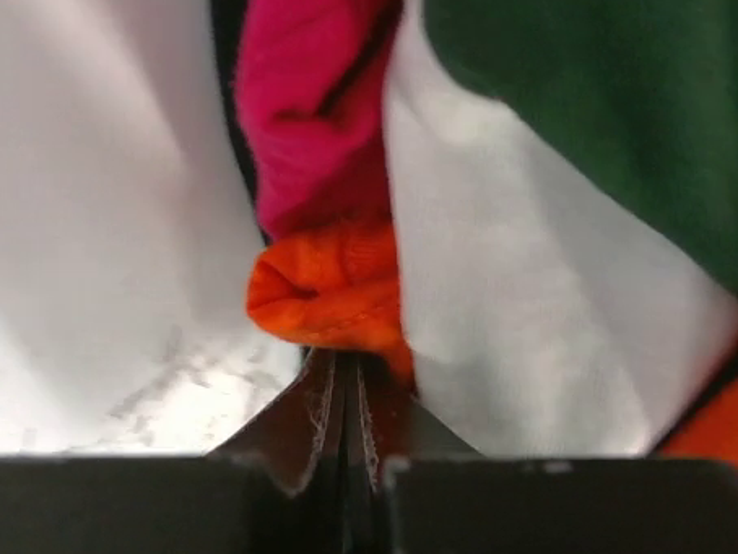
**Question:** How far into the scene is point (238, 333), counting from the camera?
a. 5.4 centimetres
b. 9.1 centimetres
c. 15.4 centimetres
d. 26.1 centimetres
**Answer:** c.

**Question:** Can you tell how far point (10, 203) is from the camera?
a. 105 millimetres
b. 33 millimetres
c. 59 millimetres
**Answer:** a.

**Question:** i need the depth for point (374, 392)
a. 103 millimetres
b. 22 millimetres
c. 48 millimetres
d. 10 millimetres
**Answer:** a.

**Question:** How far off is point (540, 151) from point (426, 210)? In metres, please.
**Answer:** 0.018 metres

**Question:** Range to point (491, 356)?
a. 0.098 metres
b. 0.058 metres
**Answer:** a.

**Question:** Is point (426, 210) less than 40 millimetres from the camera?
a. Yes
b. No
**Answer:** b.

